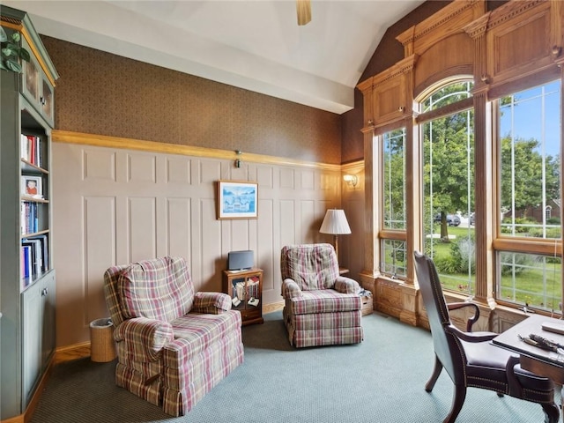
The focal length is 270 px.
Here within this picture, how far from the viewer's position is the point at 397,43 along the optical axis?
3711 millimetres

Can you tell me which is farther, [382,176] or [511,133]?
[382,176]

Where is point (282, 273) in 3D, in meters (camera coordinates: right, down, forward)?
(0.01, 0.80, 3.50)

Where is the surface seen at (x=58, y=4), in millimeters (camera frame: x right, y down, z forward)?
(-1999, -1849, 2424)

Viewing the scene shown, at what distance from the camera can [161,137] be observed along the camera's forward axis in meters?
3.19

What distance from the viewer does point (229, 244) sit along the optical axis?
143 inches

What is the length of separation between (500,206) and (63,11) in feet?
14.9

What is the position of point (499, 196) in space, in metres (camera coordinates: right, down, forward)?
(2.21, -0.15, 2.76)

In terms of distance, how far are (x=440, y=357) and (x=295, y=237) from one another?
2459 millimetres

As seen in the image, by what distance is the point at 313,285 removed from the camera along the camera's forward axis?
11.2ft

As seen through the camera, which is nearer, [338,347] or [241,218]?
[338,347]

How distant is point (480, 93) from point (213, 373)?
368 centimetres

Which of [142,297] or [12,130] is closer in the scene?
[12,130]

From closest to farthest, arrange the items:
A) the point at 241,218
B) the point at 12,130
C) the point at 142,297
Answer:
1. the point at 12,130
2. the point at 142,297
3. the point at 241,218

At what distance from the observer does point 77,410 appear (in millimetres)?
1969

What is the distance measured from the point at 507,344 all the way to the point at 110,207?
3433 mm

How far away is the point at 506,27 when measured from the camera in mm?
2607

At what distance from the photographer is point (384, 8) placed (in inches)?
137

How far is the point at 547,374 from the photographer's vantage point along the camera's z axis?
132 centimetres

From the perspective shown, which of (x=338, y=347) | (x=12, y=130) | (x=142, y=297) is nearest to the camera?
(x=12, y=130)

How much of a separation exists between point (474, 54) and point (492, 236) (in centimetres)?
192

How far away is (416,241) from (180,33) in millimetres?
3747

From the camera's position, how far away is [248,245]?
379 cm
